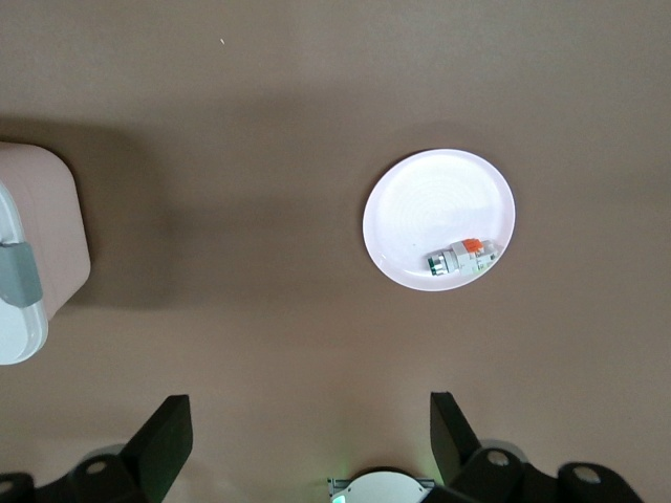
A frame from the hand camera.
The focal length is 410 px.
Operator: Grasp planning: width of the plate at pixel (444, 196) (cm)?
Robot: about 18.6 centimeters
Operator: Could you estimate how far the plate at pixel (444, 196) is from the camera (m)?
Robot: about 0.497 meters
